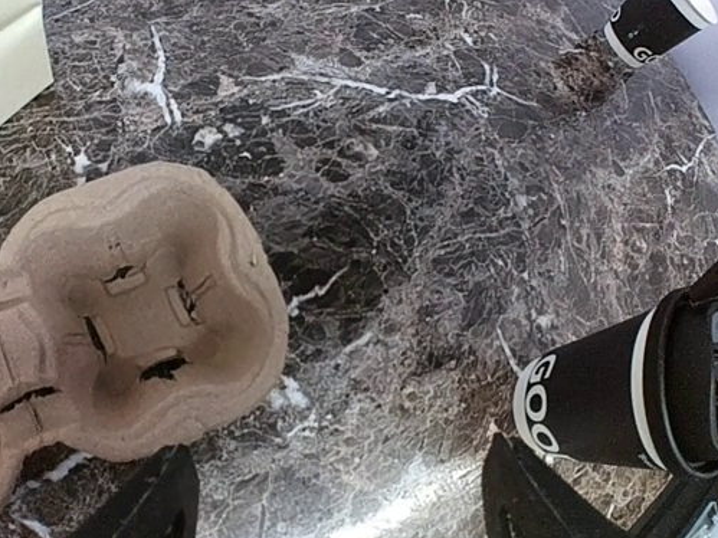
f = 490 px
Relative to my gripper, is the brown pulp cup carrier seen at <98, 321> on the left or the right? Left.
If we only count the gripper's forward direction, how far is the brown pulp cup carrier seen at <98, 321> from the fingertips? (Unit: inches) 3.7 inches.
